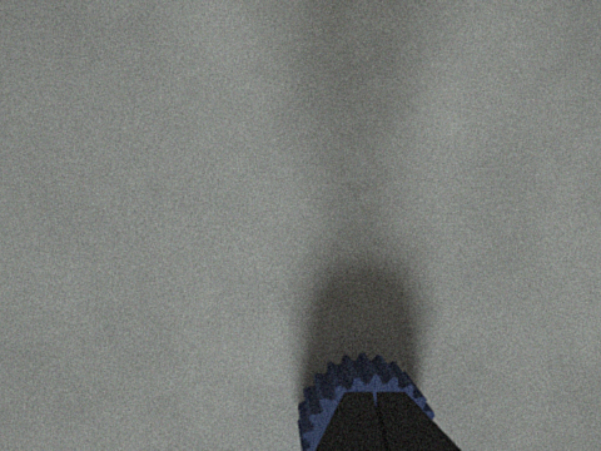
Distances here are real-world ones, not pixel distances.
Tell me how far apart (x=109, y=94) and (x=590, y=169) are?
13.8 centimetres

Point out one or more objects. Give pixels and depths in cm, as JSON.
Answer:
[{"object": "gear", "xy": [349, 382], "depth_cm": 11.7}]

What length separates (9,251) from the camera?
0.393ft

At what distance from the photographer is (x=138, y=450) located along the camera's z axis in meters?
0.127

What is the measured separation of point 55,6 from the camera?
116 mm

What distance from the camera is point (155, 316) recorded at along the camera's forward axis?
0.124 metres

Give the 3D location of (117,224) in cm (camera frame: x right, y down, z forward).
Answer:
(-4.8, 0.0, 12.1)

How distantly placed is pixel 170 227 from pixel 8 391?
0.060 m

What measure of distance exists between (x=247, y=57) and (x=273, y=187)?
0.114 ft

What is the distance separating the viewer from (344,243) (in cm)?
12.7

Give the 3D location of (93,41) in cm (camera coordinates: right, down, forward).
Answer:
(-5.2, -4.6, 11.7)

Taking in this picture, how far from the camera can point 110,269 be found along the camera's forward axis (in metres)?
0.122

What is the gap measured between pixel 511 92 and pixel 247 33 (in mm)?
76

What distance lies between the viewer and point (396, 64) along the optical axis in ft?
0.405

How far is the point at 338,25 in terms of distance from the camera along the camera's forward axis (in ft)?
0.398
